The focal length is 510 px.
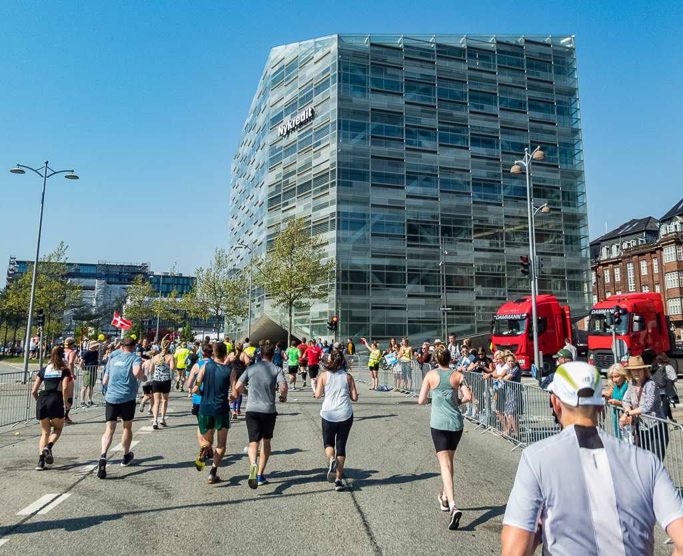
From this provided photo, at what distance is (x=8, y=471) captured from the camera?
7.18 meters

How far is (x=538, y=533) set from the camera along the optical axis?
208cm

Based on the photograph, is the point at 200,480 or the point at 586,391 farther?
the point at 200,480

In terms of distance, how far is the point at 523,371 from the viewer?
26031mm

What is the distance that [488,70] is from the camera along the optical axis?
50562 mm

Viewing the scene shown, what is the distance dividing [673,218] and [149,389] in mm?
65785

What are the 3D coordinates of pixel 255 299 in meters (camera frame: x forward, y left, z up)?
(54.97, 9.35, -2.28)

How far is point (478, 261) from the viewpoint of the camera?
1866 inches

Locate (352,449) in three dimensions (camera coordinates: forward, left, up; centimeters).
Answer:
(868, -18, -295)

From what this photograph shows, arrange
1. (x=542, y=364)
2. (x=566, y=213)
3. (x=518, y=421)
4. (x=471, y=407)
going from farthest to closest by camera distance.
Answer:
1. (x=566, y=213)
2. (x=542, y=364)
3. (x=471, y=407)
4. (x=518, y=421)

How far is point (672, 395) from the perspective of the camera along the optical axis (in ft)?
25.2

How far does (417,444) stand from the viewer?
913 centimetres

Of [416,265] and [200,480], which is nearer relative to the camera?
[200,480]

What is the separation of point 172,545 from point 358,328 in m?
38.9

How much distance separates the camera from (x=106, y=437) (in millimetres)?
7059

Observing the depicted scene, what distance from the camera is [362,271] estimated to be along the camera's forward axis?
144 ft

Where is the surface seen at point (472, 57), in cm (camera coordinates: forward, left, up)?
(5059, -1315, 2212)

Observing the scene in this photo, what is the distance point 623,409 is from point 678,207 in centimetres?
6696

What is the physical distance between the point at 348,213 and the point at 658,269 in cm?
4184

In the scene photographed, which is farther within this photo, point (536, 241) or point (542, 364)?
point (536, 241)

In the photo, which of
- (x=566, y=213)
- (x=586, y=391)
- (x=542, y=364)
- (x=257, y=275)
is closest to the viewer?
(x=586, y=391)

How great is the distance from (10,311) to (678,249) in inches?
2801

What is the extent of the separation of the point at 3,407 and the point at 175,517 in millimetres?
8875
